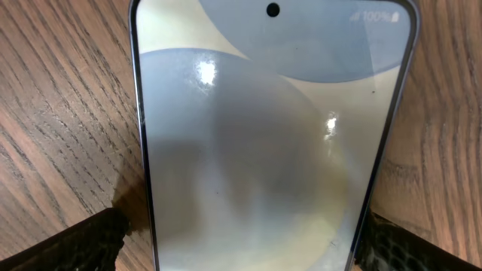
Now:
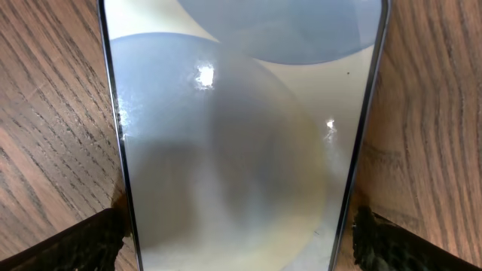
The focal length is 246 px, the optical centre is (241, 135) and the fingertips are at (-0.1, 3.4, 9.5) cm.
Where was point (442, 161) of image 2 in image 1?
[458, 176]
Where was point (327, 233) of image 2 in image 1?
[342, 244]
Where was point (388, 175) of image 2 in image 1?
[404, 188]
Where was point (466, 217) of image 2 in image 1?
[478, 230]
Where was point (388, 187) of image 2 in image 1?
[403, 199]
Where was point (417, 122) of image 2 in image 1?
[435, 138]
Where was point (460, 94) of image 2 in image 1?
[479, 112]
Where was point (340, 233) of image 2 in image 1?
[355, 245]
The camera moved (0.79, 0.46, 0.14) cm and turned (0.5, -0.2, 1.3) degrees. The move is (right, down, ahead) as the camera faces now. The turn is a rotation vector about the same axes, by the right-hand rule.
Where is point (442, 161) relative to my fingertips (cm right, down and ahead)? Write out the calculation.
Match in image 1: (458, 176)
Lens distortion: small
Corrected for the turn = (458, 176) rotated by (-0.5, 0.2, -1.3) degrees = (461, 173)
Shift in x = 461 - 442 = 19 px
Pixels from centre = 461 - 241 = 220 px
Depth = (focal length · move right - pixels from centre · move ahead) / shift = (246 · 0.79 - 220 · 0.14) / 19 = (194.34 - 30.8) / 19 = 163.54 / 19 = 8.6 cm
Right of the camera = (x - centre x) · depth / focal length = (442 - 241) · 8.6 / 246 = 7.0 cm
Down from the camera = (y - centre y) · depth / focal length = (161 - 135) · 8.6 / 246 = 0.9 cm
Offset = (right, down, depth) - fingertips = (7.0, 0.9, 8.6) - (-0.1, 3.4, 9.5) = (7.1, -2.5, -0.9) cm
Between the fingers? no
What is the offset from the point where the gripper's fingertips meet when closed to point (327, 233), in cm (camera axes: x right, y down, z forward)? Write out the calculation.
Match in image 1: (342, 244)
Lens distortion: small
Corrected for the turn = (342, 244) rotated by (-0.5, 0.2, -1.3) degrees = (346, 244)
Shift in x = 346 - 327 = 19 px
Pixels from centre = 346 - 241 = 105 px
Depth = (focal length · move right - pixels from centre · move ahead) / shift = (246 · 0.79 - 105 · 0.14) / 19 = (194.34 - 14.7) / 19 = 179.64 / 19 = 9.5 cm
Right of the camera = (x - centre x) · depth / focal length = (327 - 241) · 9.5 / 246 = 3.3 cm
Down from the camera = (y - centre y) · depth / focal length = (233 - 135) · 9.5 / 246 = 3.8 cm
Offset = (right, down, depth) - fingertips = (3.3, 3.8, 9.5) - (-0.1, 3.4, 9.5) = (3.4, 0.4, 0.0) cm
Between the fingers? maybe
